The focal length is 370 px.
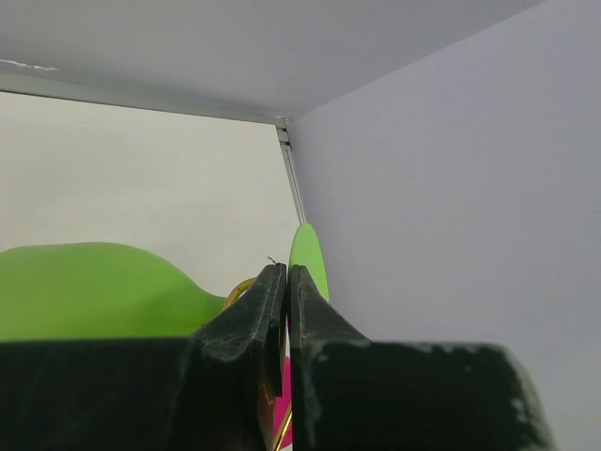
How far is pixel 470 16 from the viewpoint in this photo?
0.513 meters

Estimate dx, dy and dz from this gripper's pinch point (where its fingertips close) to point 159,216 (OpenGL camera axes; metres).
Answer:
(-0.190, 0.033, -0.340)

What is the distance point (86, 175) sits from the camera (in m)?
0.426

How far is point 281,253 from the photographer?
0.670 m

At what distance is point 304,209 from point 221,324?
0.726 meters

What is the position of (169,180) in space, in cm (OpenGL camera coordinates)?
(-18.9, 6.7, -51.2)

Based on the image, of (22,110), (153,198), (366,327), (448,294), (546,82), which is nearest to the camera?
(22,110)

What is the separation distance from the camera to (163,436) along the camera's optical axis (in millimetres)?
30

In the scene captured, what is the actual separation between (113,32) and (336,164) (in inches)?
18.17

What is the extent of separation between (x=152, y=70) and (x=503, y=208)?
1.840ft

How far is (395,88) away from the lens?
2.152 ft

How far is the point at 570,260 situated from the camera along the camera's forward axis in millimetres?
558

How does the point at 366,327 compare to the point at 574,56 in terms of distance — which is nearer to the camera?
the point at 574,56

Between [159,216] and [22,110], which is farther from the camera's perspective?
[159,216]

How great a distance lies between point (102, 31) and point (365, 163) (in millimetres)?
478

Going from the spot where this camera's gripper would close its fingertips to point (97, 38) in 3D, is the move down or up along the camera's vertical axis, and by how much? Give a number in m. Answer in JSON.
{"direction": "up", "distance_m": 0.219}

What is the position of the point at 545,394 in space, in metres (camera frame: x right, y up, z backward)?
(0.405, -0.278, -0.612)

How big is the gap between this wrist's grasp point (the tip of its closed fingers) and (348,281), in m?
0.648

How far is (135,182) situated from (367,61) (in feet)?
1.309

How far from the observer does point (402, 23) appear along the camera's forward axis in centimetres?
49.2

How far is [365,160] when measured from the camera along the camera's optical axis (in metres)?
0.714

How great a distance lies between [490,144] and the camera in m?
0.588

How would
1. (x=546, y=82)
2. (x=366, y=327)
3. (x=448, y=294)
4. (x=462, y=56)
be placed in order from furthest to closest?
(x=366, y=327)
(x=448, y=294)
(x=462, y=56)
(x=546, y=82)

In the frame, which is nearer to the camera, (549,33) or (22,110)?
(22,110)

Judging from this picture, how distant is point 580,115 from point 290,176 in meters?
0.489

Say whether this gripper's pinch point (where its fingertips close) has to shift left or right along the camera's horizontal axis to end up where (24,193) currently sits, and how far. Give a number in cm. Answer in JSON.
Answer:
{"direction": "left", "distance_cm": 28.4}

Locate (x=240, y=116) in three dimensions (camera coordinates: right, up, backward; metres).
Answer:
(-0.114, 0.200, -0.654)
